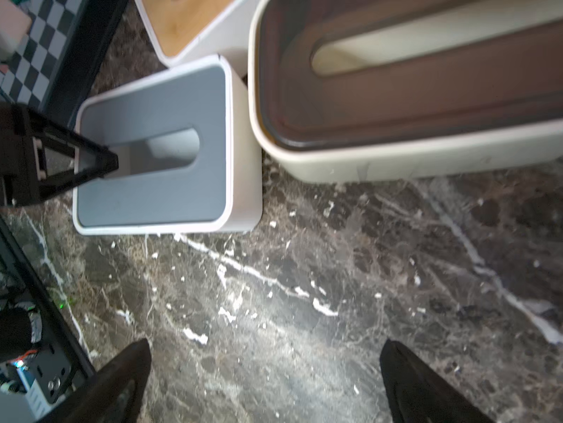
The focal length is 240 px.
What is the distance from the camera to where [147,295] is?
0.836 feet

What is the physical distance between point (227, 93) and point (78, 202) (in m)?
0.18

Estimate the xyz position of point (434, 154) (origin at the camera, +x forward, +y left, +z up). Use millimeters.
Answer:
(128, -77, 27)

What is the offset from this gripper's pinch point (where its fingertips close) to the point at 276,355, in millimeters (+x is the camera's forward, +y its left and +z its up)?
(113, -2, -66)

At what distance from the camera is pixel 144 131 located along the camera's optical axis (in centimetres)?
19.6

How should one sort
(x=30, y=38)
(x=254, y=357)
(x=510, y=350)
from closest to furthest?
(x=510, y=350) → (x=254, y=357) → (x=30, y=38)

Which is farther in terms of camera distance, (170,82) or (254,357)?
(254,357)

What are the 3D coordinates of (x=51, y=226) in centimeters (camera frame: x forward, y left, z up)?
(31.6, 33.4, -2.0)

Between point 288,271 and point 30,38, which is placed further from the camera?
point 30,38

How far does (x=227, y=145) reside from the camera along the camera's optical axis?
6.62 inches

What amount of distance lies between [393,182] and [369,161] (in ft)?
0.21

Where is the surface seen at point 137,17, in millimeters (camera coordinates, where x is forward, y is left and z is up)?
(291, 183, 229)

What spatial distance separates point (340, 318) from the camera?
194 millimetres

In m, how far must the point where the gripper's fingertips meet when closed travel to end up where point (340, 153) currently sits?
0.10

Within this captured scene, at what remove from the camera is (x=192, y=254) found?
0.790ft

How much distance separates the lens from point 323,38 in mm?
146

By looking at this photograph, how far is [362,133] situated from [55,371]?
17.11 inches

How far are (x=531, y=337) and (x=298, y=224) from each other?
0.539 feet

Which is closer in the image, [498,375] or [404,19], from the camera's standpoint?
[404,19]

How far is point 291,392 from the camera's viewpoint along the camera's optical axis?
7.90 inches

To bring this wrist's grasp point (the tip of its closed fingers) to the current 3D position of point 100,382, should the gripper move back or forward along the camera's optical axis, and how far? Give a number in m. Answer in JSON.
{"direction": "back", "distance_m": 0.029}

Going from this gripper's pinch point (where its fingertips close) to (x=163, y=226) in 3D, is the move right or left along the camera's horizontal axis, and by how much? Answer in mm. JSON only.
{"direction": "left", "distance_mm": 89}

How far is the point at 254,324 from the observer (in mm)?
215

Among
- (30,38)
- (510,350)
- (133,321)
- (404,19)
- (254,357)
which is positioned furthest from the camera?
(30,38)

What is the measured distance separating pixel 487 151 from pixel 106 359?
0.40m

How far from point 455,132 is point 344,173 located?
5.9 centimetres

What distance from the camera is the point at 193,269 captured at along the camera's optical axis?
23.9cm
